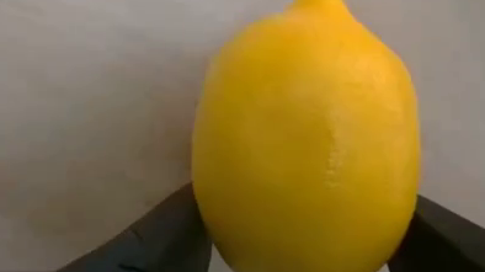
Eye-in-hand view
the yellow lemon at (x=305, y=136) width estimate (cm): 5.0
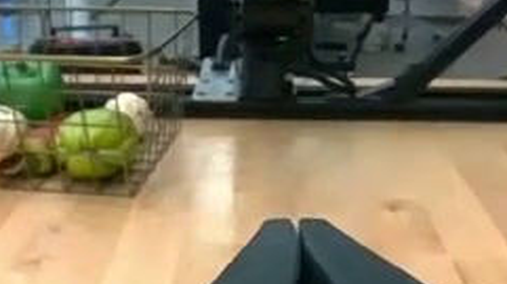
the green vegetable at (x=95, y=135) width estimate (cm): 6.9
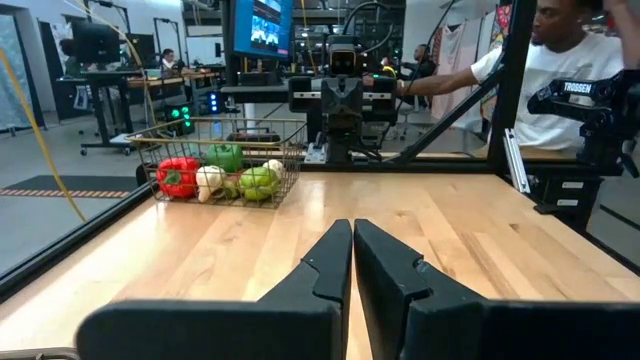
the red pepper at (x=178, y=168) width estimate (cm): 6.8
